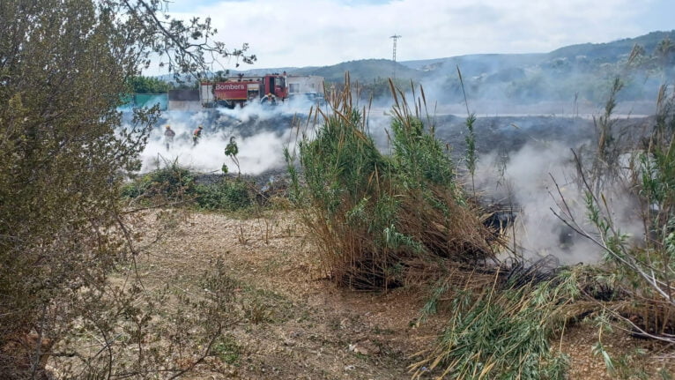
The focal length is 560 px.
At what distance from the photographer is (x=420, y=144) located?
198 inches

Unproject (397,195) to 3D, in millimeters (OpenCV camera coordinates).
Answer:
(532, 47, 4961)

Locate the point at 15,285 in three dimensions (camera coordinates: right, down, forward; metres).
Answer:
(-1.30, 0.39, 2.28)

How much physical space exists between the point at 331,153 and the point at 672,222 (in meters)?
2.94

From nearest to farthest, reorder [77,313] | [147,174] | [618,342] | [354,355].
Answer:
[77,313]
[618,342]
[354,355]
[147,174]

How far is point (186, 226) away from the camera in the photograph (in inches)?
321

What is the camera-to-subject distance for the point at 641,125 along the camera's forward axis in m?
4.84

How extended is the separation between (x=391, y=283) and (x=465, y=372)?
1.83 m

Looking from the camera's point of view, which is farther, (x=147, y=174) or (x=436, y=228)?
(x=147, y=174)

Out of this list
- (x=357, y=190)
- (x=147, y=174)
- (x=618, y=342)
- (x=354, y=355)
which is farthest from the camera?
(x=147, y=174)

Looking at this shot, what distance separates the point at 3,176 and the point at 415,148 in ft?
10.9

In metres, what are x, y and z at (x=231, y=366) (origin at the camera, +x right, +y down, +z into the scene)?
(-0.71, 1.18, 3.77)

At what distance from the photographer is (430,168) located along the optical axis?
476 centimetres

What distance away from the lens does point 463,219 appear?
188 inches

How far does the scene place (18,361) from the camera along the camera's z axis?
2.71 metres

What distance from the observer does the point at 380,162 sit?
5305mm

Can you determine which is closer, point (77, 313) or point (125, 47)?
point (77, 313)

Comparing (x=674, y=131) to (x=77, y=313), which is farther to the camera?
(x=674, y=131)

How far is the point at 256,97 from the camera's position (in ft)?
76.2

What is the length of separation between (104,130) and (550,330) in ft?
10.0

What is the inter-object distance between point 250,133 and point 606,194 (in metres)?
14.3

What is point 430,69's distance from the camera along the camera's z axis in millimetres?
24625

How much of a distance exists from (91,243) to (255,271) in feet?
11.2
